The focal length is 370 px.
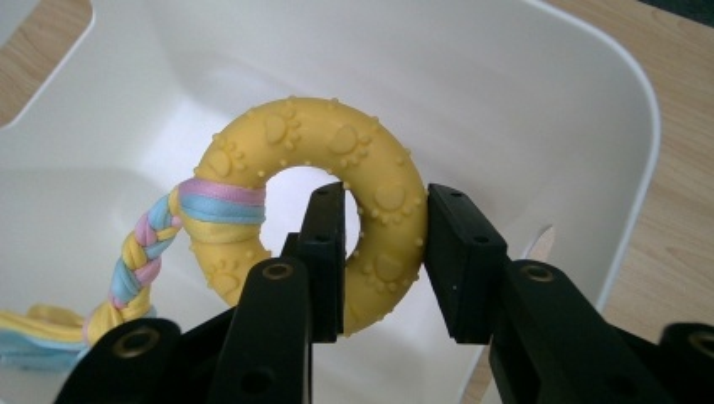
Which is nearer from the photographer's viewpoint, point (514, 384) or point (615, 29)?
point (514, 384)

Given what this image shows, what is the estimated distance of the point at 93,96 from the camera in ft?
0.702

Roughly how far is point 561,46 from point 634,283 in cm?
19.2

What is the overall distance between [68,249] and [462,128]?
247 mm

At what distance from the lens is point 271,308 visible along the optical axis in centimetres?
6.1

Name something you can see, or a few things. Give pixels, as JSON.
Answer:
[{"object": "braided pastel rope", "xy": [143, 253]}, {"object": "yellow rubber ring toy", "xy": [354, 169]}]

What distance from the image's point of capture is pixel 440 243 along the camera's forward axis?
88mm

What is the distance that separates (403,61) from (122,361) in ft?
0.551

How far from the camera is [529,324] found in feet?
0.197

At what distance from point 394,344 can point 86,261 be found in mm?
203

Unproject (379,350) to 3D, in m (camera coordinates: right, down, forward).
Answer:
(0.015, 0.095, 0.233)

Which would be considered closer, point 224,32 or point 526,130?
point 526,130

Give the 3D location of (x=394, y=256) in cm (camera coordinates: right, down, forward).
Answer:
(1.0, 1.4, 9.5)

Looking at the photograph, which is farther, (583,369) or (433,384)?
(433,384)

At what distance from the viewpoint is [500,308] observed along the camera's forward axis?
73 millimetres

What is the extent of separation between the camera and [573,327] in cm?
5.7

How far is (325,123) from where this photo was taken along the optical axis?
93 mm

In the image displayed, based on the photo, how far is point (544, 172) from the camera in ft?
0.565
